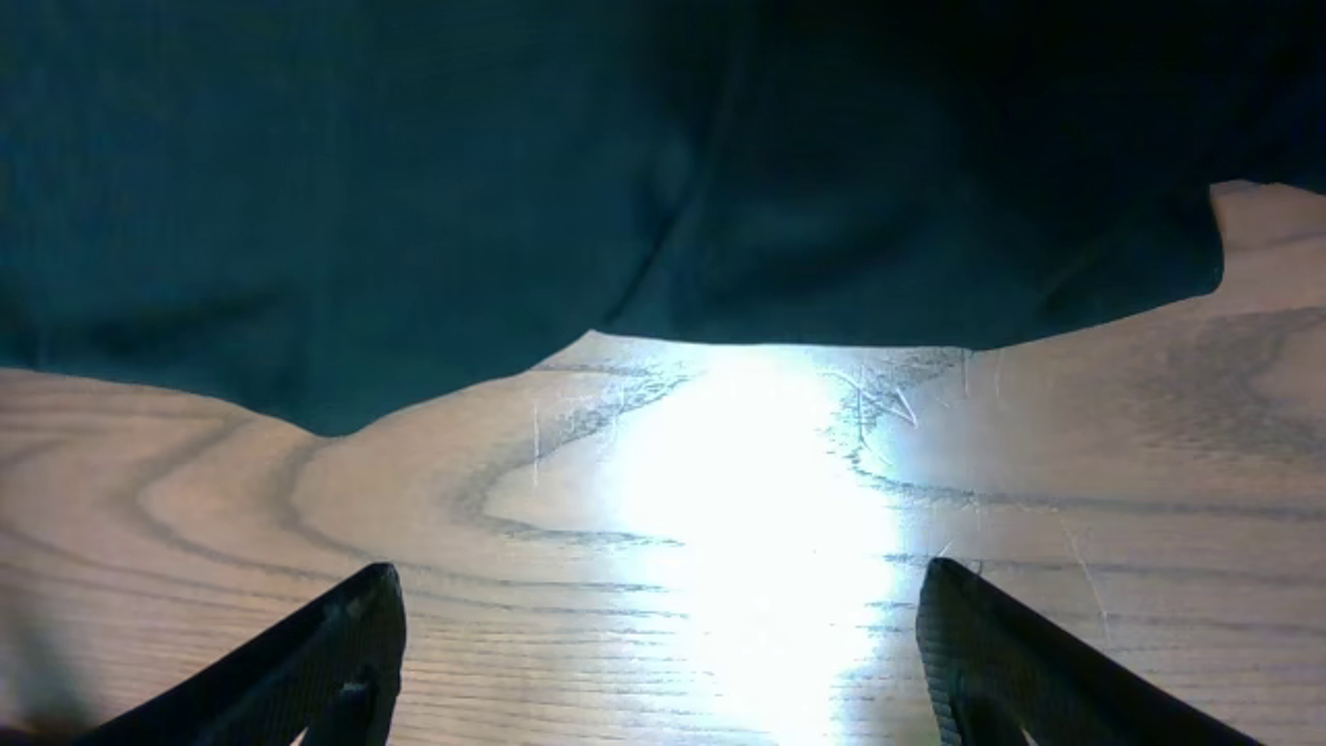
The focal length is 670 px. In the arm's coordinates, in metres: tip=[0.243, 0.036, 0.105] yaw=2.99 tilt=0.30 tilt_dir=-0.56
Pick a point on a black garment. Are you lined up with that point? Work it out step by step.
Black garment: pixel (347, 193)
Where the gripper would land: (768, 370)
Error right in the image ~ -0.144 m
Error up in the image ~ 0.050 m
Image right, in the arm's axes = (cos(yaw), sin(yaw)) = (cos(2.99), sin(2.99)) = (-0.989, 0.151)
Image up, in the arm's axes = (-sin(yaw), cos(yaw)) = (-0.151, -0.989)
Move = error right * image right + error up * image up = -0.144 * (-0.989, 0.151) + 0.050 * (-0.151, -0.989) = (0.135, -0.071) m
Goal = tip + move = (0.243, 0.036) + (0.135, -0.071) = (0.378, -0.035) m
Length of the move = sqrt(0.135**2 + (-0.071)**2) = 0.153 m
Lined up (within 0.02 m)? 0.153 >= 0.02, so no
